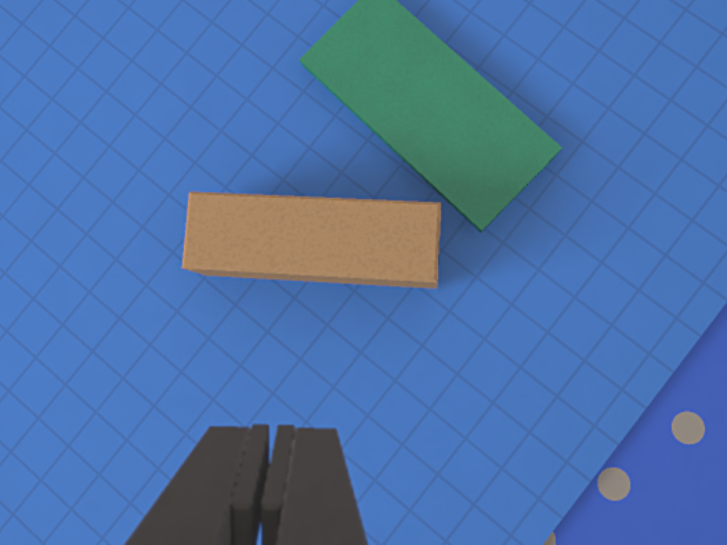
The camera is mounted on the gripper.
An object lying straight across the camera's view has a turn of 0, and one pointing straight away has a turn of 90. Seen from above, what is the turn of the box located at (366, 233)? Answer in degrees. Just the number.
4
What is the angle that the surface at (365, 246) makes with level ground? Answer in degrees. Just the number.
0
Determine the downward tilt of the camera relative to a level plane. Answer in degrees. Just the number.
83
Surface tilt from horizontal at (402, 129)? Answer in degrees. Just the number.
0
